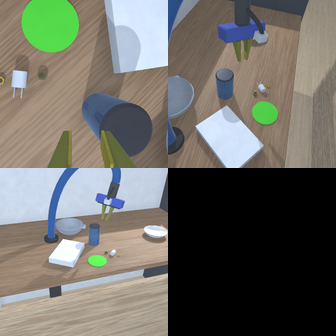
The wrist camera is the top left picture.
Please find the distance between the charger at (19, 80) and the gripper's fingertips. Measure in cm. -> 18.0
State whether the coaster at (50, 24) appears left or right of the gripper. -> left
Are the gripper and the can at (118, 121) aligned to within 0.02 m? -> no
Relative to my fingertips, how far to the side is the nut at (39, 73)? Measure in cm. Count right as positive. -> -6.9
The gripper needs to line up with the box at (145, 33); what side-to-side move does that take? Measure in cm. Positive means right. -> +11.6
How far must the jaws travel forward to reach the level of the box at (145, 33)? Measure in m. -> 0.190
